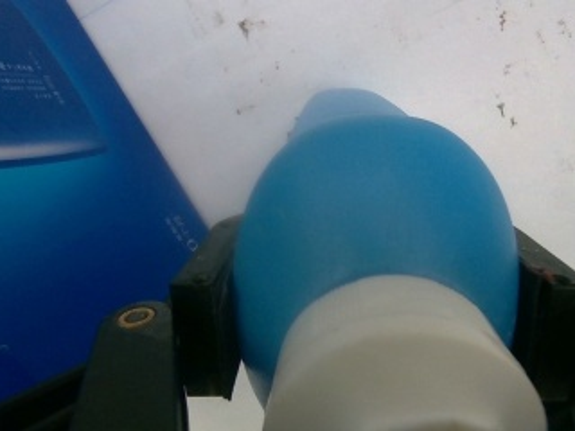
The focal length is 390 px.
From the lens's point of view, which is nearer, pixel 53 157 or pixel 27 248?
pixel 27 248

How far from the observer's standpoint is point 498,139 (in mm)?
203

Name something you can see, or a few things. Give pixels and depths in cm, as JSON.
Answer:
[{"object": "white cap", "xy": [401, 358], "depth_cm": 4.8}]

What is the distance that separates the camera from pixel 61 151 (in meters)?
0.152

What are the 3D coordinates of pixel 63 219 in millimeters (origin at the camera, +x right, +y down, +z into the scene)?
(-75, 2, 139)

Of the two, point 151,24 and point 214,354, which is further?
point 151,24

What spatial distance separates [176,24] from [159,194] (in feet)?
0.283

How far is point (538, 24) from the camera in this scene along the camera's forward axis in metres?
0.184

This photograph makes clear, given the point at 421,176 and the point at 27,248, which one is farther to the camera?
the point at 27,248

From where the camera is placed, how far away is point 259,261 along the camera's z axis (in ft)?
0.256

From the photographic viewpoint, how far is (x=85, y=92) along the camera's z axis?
18.1 cm

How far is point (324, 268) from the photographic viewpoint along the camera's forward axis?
0.069 m

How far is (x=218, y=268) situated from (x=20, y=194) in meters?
0.084

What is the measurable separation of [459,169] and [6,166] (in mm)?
130

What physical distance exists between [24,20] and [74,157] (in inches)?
2.37

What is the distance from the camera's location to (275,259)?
0.075 metres

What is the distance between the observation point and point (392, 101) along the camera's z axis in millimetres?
202

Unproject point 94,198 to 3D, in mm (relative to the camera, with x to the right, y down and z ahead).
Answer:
(-74, -7, 158)
